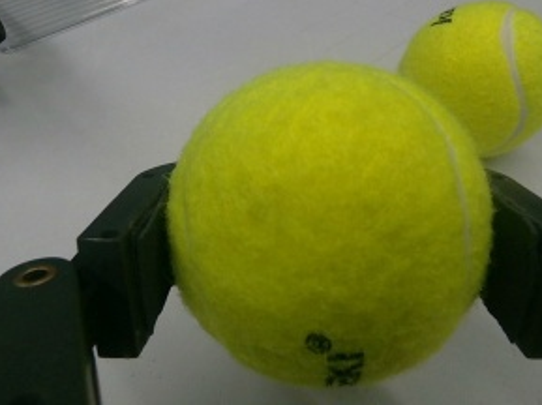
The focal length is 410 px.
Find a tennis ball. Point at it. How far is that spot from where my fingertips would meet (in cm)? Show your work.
Where the fingertips would meet: at (316, 211), depth ≈ 11.2 cm
Tennis ball: at (331, 205), depth ≈ 6.2 cm
Ahead = object depth - fingertip depth = 6.2 - 11.2 = -5.0 cm
Right of the fingertips ≈ -0.2 cm
Down from the fingertips ≈ -0.5 cm
Total distance = √(ahead² + right² + down²) = √((-5.0)² + (-0.2)² + (-0.5)²) = 5.0 cm
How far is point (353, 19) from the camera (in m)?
0.290
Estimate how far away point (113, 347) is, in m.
0.072
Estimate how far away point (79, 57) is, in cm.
26.5
